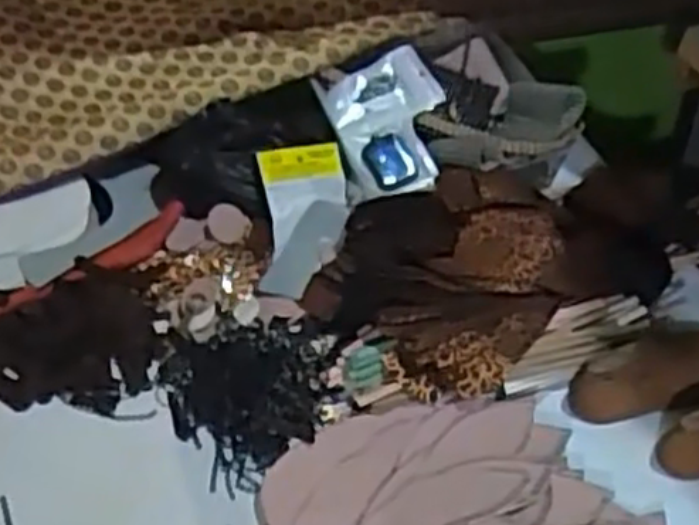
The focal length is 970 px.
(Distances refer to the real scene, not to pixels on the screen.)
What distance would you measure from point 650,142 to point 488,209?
1.974 feet

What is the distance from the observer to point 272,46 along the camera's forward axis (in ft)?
3.171

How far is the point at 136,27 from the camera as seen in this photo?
0.922m

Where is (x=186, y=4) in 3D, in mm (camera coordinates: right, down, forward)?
(-157, -247, 908)

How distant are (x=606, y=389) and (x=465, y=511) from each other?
15.7 centimetres

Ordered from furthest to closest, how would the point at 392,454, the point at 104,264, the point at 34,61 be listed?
the point at 34,61 → the point at 104,264 → the point at 392,454

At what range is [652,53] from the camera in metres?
1.177

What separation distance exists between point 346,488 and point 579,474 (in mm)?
167

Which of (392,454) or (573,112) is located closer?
(392,454)

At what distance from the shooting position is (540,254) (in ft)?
2.538

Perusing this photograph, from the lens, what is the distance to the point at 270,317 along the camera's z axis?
0.800 m

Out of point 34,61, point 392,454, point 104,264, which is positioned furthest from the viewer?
point 34,61

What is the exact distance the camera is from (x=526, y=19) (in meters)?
1.083

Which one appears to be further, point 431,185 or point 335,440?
point 431,185

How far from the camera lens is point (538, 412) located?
2.521 ft

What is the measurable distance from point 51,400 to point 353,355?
0.796ft

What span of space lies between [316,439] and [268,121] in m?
0.306

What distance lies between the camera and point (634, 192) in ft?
2.975

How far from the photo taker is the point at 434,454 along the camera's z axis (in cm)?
71.0

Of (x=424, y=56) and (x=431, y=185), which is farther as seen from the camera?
(x=424, y=56)

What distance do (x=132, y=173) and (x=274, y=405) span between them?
0.298 metres

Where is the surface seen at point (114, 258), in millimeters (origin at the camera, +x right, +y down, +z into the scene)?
(-206, -3, 827)

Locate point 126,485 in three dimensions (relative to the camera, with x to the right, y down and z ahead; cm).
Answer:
(-16.7, 16.6, 71.3)
